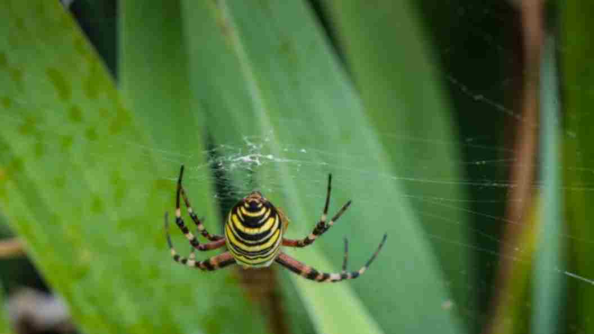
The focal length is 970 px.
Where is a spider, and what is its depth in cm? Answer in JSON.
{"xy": [257, 238], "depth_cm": 16.0}
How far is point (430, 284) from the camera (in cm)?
14.2
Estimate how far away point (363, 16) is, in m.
0.153
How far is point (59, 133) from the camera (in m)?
0.127
